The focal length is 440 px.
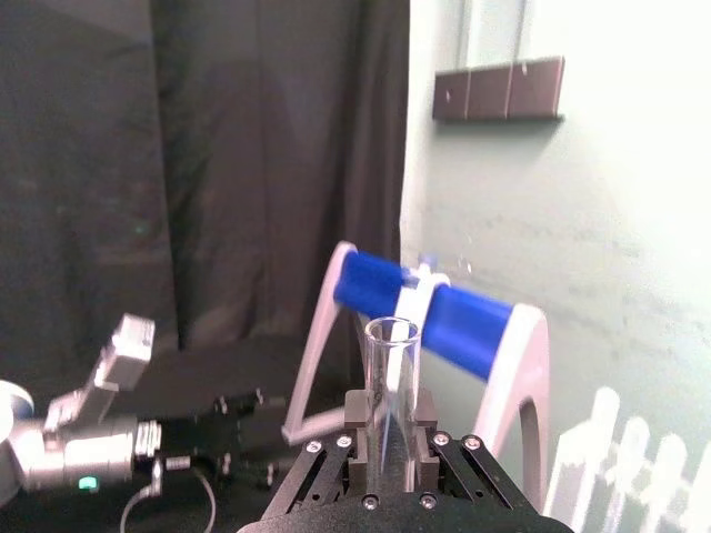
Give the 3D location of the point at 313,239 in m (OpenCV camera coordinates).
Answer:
(-0.087, -0.059, 0.930)

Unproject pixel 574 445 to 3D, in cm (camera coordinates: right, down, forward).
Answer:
(17.1, 13.9, 33.8)

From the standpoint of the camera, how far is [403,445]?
14.2 centimetres

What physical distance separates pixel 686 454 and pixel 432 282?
1.716ft

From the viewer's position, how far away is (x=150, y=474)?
1.354ft

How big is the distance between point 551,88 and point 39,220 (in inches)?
32.45

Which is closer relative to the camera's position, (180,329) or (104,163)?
(104,163)

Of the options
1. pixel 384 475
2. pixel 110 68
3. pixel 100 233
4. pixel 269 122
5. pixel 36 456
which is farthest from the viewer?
pixel 269 122

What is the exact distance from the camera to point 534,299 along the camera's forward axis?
0.80m

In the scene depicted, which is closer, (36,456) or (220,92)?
(36,456)

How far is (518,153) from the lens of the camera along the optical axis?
779mm

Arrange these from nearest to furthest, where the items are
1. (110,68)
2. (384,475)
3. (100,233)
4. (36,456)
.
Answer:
(384,475), (36,456), (110,68), (100,233)

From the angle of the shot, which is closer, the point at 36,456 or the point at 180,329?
the point at 36,456

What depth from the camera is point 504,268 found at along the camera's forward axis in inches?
33.02

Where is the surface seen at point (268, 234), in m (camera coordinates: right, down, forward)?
(-0.175, -0.066, 0.885)

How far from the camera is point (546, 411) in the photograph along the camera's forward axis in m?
0.41

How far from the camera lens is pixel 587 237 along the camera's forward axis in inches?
27.84

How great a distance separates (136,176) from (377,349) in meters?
0.71

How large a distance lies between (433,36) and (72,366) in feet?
3.01

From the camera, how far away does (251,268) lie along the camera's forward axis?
2.918 ft

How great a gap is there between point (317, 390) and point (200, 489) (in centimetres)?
27.0

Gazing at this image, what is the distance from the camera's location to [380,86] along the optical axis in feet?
2.88

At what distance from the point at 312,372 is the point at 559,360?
1.491ft
